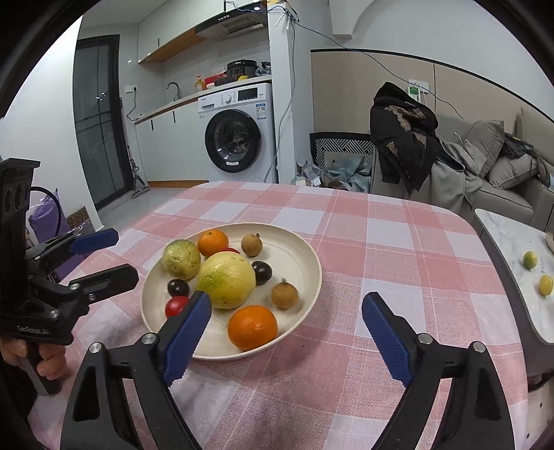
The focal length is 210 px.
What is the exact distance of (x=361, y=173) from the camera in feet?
5.184

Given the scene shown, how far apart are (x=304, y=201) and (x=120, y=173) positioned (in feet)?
8.107

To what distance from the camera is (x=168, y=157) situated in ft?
6.004

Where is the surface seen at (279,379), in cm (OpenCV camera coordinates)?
(-0.5, 10.8, 13.7)

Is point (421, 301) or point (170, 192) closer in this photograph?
point (421, 301)

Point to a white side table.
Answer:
[512, 239]

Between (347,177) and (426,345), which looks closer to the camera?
(426,345)

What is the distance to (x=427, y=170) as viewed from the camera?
2.647ft

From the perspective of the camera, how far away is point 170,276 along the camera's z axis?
230 mm

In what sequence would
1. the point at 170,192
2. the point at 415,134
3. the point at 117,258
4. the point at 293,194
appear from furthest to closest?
the point at 170,192 → the point at 415,134 → the point at 293,194 → the point at 117,258

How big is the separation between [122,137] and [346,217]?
8.676 ft

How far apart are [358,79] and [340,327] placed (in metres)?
1.878

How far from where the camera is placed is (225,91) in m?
1.213

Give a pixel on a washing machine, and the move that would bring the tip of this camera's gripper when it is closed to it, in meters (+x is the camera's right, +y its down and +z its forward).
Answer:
(239,135), offset (-0.370, -0.850, 1.373)

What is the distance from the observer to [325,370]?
14.0cm

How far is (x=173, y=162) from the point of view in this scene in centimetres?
183.0

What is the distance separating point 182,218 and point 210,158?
1.288 metres

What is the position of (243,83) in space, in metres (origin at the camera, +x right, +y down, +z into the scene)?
(-0.300, -1.078, 1.166)

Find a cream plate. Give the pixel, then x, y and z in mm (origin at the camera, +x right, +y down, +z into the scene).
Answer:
(298,249), at (14, 13, 245)

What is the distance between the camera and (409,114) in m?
0.782
